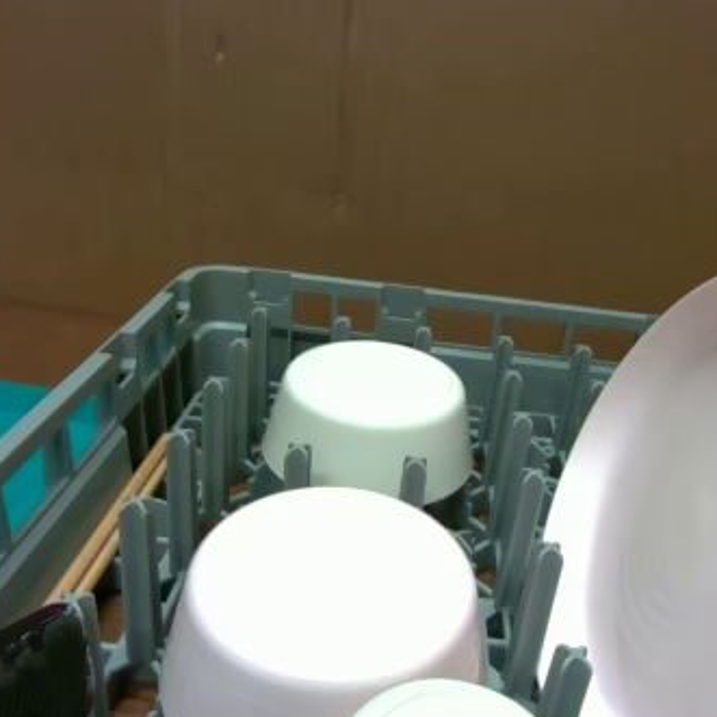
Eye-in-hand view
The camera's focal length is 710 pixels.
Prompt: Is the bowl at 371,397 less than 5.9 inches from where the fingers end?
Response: no

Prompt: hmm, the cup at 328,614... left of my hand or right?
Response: left

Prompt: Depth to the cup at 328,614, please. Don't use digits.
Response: nine inches

